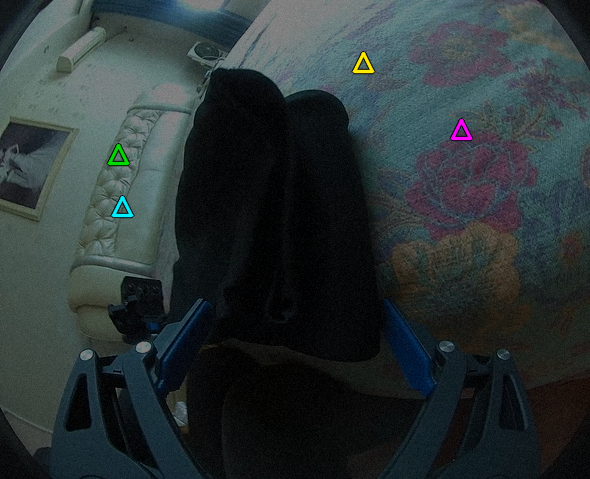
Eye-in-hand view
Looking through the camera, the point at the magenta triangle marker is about 8.2 cm away.
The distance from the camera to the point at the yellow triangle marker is 14.4 cm.
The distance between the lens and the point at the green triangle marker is 113.9 cm.
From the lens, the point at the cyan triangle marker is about 106.7 cm away.
